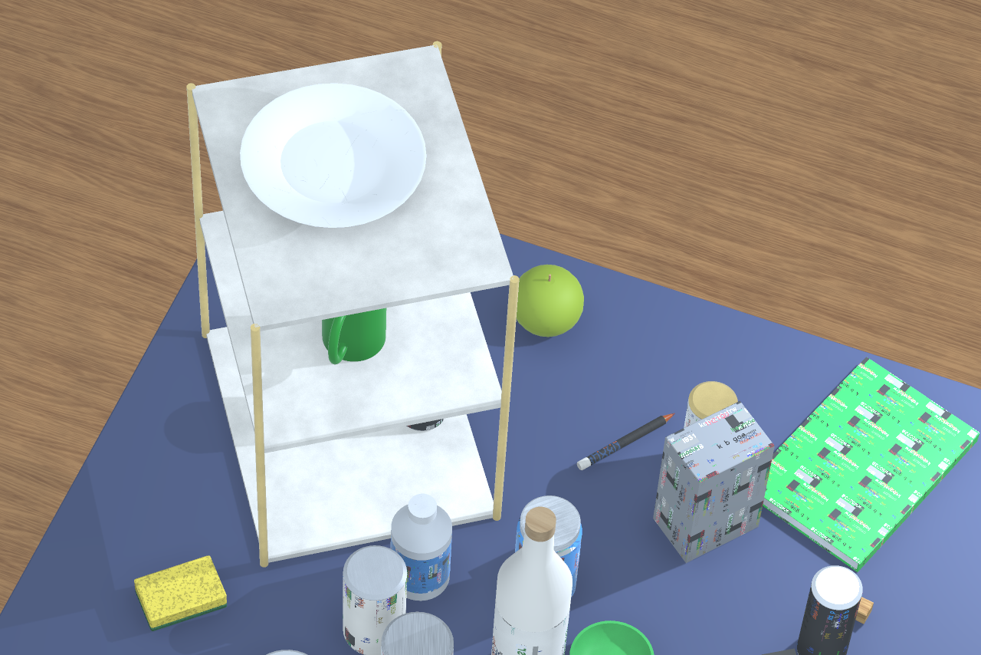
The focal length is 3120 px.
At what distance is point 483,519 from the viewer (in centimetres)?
339.3

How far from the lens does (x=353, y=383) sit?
3226 millimetres

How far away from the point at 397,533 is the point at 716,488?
339mm

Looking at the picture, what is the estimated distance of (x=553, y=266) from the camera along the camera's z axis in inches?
138.37

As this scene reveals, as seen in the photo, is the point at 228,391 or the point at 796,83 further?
the point at 796,83

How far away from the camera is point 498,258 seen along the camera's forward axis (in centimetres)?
306.3

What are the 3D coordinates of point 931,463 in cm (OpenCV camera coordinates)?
(48.7, 15.0, 343.9)

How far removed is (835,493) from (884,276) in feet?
3.853

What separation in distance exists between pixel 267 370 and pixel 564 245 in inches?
54.02

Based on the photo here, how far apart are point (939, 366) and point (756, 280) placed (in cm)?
29.4

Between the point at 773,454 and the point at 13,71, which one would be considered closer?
the point at 773,454

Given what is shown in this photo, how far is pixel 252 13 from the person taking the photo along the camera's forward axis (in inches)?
188.68

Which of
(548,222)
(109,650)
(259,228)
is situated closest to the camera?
(259,228)

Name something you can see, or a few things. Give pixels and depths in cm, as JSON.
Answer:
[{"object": "plate", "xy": [333, 155], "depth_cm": 312.6}]

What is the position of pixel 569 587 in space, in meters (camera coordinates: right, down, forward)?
(0.080, 0.261, 3.125)

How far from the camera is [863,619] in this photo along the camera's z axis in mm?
3327

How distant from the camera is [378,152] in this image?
10.270ft

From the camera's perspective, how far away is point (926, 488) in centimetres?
341.9
